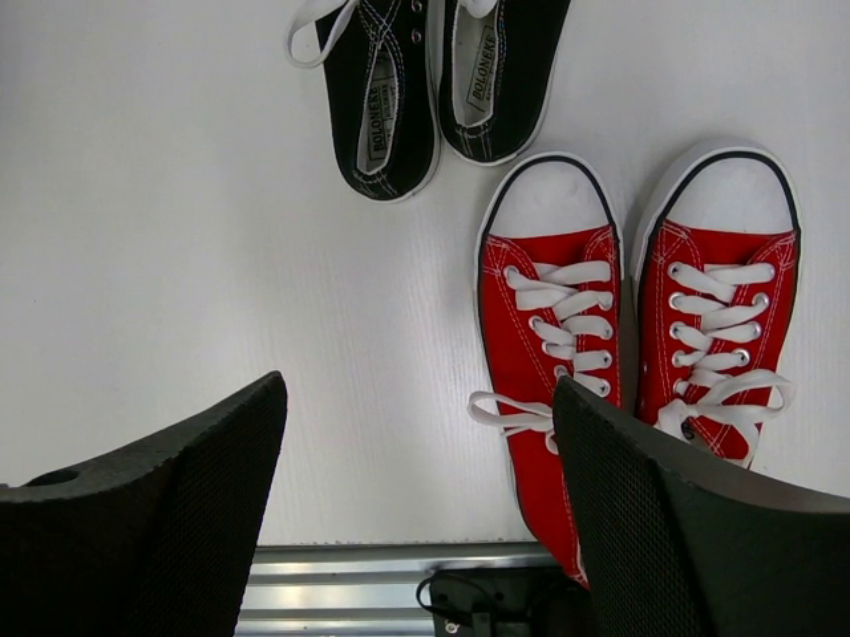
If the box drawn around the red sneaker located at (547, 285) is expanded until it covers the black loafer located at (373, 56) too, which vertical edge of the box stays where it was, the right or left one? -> Right.
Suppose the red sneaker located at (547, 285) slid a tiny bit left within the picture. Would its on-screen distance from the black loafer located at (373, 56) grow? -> No.
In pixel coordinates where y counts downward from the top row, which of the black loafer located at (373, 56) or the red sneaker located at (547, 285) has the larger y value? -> The red sneaker.
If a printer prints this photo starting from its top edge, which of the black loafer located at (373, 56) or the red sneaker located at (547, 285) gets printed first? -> The black loafer.
